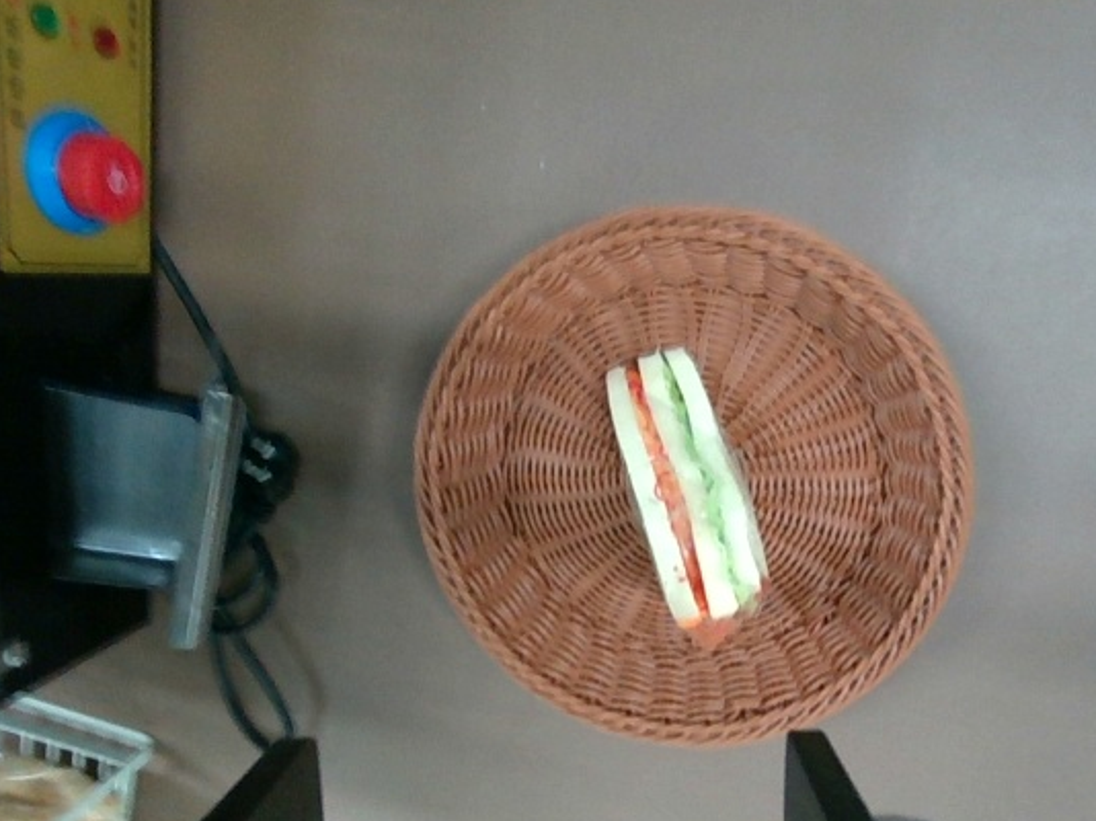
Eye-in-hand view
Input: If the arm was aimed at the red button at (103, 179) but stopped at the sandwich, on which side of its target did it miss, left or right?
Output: Right.
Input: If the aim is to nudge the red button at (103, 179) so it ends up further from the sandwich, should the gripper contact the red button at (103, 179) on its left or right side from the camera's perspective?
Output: Right.
